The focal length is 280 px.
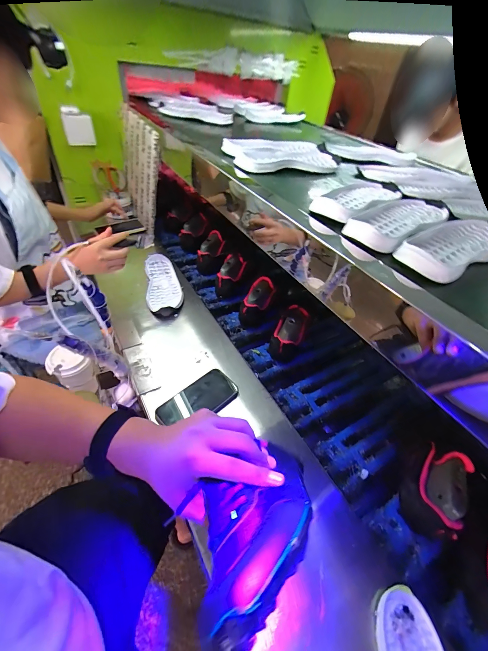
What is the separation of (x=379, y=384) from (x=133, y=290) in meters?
0.71

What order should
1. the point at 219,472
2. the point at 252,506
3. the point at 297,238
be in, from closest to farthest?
the point at 252,506 < the point at 219,472 < the point at 297,238

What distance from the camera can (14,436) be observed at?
12.74 inches

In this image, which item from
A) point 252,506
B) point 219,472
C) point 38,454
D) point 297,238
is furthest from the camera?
point 297,238

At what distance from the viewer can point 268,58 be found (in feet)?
4.10

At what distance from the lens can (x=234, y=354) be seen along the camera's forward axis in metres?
0.70

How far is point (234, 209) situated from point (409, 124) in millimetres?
946

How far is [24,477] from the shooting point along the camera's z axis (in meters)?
1.14

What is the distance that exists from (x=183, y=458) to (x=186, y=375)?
0.37 meters

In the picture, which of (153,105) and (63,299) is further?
(153,105)

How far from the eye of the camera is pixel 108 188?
1241 millimetres

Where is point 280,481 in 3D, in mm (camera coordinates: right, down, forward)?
(32, 138, 252)

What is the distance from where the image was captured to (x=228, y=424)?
302 millimetres

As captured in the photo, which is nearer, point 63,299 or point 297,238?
point 63,299

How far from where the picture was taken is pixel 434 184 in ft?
2.27

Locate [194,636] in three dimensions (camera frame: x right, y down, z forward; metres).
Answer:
(-0.147, 0.928, 0.846)

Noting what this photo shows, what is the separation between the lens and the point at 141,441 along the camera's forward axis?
12.47 inches

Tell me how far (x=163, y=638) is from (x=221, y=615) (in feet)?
3.48

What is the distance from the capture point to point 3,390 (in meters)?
0.32

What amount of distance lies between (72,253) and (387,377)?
0.81m

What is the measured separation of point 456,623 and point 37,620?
1.820ft

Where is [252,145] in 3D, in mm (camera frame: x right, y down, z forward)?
(23, -479, 754)

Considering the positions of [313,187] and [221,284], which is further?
[221,284]
